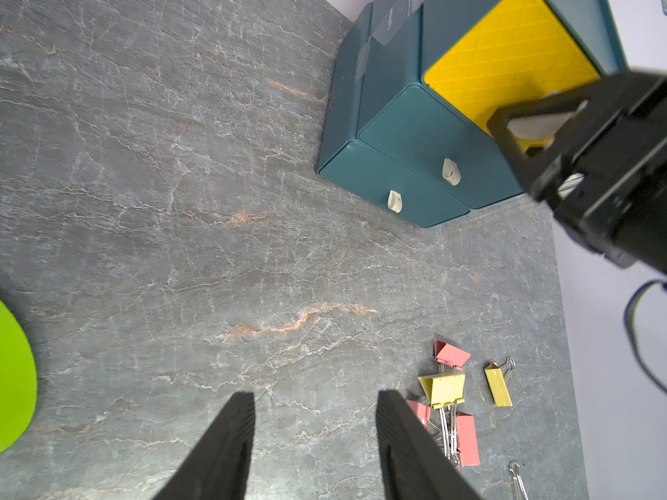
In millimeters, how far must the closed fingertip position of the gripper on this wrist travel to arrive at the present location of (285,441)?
195

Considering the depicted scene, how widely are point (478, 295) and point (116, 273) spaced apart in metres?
0.479

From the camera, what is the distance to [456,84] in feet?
0.664

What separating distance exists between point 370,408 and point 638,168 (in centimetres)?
27.7

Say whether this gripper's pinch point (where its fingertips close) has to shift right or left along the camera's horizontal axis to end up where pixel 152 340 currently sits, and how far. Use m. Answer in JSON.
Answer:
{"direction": "left", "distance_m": 0.134}

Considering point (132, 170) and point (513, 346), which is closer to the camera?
point (132, 170)

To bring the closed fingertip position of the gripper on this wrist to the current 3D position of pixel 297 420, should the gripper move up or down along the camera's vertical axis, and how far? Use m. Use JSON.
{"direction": "down", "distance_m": 0.099}

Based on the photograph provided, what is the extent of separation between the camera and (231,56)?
0.304 m

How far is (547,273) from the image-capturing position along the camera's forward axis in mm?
630

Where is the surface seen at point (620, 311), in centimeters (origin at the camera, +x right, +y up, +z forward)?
(55.9, -11.2, 60.1)

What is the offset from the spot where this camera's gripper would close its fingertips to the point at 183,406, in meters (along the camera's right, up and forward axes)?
(-0.110, -0.065, 0.117)

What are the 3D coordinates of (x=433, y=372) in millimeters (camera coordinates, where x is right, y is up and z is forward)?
(127, -147, 375)

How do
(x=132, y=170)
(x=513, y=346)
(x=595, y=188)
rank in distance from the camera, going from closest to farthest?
(x=595, y=188) < (x=132, y=170) < (x=513, y=346)

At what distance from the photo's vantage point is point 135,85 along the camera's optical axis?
0.240m

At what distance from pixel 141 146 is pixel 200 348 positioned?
173mm

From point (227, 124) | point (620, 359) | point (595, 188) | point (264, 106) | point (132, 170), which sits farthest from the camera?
point (620, 359)

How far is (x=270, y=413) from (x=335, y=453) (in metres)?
0.079

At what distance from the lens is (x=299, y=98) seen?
0.347 m

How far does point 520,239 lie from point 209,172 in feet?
1.957

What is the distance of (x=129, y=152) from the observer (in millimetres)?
226

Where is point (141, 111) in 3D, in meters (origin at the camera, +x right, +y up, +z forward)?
(-0.173, 0.117, 0.239)

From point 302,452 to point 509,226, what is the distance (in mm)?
536

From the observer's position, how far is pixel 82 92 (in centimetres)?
21.5

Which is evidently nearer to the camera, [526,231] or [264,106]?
[264,106]

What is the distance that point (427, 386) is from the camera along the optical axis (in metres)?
0.350

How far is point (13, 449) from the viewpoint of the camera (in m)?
0.158

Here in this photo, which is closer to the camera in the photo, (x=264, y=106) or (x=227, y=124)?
(x=227, y=124)
